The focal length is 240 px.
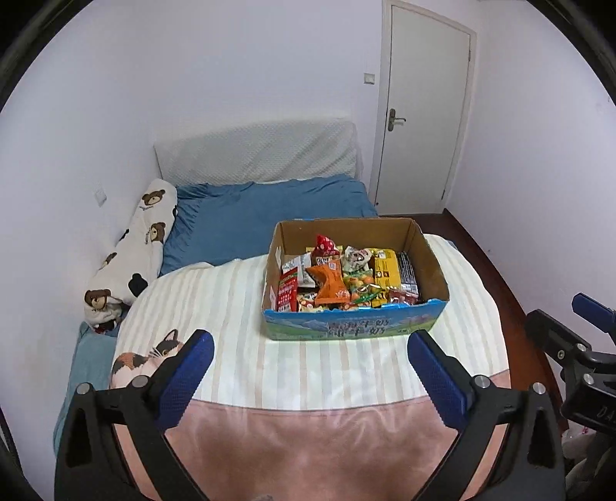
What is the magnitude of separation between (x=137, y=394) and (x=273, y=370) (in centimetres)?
39.0

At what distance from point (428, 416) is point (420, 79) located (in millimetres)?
2099

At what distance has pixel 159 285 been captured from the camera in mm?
539

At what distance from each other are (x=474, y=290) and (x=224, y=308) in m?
0.615

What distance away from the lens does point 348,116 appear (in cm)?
154.2

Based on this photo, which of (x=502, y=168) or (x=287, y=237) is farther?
(x=502, y=168)

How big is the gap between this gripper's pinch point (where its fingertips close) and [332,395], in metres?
0.326

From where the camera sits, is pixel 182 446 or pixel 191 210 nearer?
pixel 182 446

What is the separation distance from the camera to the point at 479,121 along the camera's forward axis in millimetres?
1420

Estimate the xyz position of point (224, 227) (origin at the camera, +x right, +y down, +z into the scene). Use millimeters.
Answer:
(-501, -200, 1308)

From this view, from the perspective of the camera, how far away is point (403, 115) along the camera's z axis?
5.052 ft

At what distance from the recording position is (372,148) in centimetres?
175.6

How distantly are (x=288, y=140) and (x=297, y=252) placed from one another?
4.213 ft

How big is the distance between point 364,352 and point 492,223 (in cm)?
197.1

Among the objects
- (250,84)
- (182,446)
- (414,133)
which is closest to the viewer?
(182,446)

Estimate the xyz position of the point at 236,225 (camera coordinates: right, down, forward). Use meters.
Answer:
(-0.429, -0.213, 1.323)

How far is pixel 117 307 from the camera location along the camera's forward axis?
2.568 ft

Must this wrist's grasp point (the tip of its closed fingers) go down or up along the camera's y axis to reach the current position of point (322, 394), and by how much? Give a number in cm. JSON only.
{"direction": "down", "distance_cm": 20.5}

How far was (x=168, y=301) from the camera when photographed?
0.506 meters

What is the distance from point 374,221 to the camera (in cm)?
55.1

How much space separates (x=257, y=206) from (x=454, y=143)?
6.221 ft

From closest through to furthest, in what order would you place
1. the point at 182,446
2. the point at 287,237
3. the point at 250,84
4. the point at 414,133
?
the point at 182,446
the point at 287,237
the point at 250,84
the point at 414,133

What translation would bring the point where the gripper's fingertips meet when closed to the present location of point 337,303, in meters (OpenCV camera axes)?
(0.056, 0.050, 0.347)

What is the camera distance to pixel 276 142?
61.36 inches

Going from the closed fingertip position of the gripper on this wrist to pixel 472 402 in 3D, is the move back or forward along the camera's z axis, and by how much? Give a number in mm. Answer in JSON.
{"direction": "back", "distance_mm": 75}

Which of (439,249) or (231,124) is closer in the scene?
(439,249)

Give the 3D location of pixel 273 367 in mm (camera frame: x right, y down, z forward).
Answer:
(-70, 200, 416)
